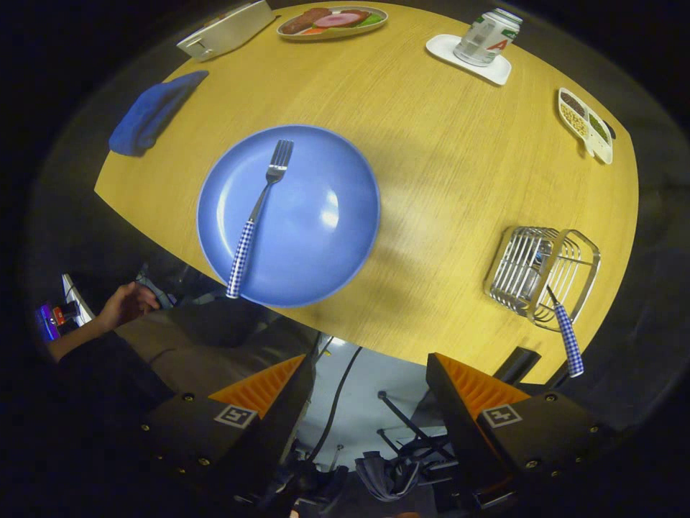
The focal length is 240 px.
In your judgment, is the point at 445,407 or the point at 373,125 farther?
the point at 373,125

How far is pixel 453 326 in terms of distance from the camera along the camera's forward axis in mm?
261

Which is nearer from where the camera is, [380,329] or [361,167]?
[361,167]

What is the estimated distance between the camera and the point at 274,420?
0.072m

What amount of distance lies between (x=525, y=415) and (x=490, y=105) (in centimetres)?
37.1

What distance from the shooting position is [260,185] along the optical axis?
24.7 centimetres

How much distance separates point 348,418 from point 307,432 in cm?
40.0

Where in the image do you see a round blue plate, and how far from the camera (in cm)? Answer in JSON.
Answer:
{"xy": [312, 216], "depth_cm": 25.1}

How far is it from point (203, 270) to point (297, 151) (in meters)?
0.212

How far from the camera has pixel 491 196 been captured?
0.231 meters

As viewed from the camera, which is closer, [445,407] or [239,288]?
[445,407]

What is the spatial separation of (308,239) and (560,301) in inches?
14.87

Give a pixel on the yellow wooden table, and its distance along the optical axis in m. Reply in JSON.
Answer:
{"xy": [455, 165], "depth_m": 0.229}

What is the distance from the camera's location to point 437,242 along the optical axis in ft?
0.811

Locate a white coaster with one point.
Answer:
(443, 48)

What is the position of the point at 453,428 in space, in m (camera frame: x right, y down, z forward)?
(0.046, 0.090, 0.072)

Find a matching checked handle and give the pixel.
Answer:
(566,339)

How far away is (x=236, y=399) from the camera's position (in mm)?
81

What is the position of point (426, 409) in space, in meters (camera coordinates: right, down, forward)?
(0.437, 0.990, 1.032)

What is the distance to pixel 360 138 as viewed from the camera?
0.237 m

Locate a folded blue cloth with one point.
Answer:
(154, 115)

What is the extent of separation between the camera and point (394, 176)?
0.240 m

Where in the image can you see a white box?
(224, 29)
